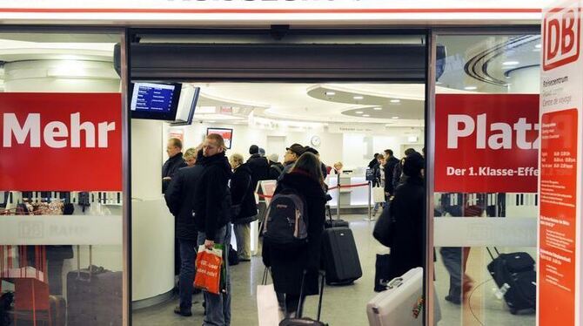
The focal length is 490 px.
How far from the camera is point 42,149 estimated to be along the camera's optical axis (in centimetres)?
255

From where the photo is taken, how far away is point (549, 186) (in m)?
1.96

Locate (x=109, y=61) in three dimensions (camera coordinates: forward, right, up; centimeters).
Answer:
(350, -129, 72)

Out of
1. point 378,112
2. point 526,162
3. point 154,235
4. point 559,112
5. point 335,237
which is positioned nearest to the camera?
point 559,112

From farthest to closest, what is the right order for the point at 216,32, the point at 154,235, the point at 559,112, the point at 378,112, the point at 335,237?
the point at 378,112 > the point at 154,235 > the point at 335,237 > the point at 216,32 > the point at 559,112

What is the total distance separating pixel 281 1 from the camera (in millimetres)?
2264

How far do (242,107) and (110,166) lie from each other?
35.7ft

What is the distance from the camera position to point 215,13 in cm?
227

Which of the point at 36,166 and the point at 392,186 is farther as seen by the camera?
the point at 392,186

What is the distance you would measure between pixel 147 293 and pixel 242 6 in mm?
3496

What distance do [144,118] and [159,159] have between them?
1.90 feet

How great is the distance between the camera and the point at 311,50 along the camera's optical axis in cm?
318

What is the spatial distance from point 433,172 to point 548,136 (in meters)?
0.62

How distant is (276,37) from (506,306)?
6.55ft

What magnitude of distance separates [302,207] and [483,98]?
1.51 m

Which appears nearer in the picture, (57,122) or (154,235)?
(57,122)

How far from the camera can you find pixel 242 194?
20.0 ft

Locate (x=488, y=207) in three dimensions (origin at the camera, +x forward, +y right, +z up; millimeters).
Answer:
(2500, 999, -227)

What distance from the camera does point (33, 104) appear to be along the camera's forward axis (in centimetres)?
255

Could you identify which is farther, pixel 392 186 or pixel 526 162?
pixel 392 186

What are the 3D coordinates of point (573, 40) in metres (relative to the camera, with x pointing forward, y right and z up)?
(1.80, 1.03, 0.45)

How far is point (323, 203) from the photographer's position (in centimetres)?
364

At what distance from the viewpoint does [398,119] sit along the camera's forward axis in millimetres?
20594
